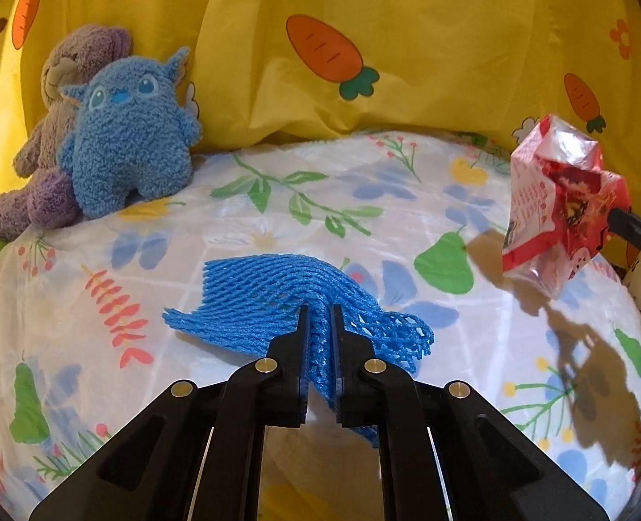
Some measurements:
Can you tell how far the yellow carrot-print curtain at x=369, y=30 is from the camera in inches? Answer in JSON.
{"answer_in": 10.8}

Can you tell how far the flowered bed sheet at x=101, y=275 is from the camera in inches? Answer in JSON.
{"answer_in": 7.7}

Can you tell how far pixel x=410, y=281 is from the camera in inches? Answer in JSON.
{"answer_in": 8.4}

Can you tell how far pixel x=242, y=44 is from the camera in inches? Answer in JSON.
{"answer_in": 8.6}

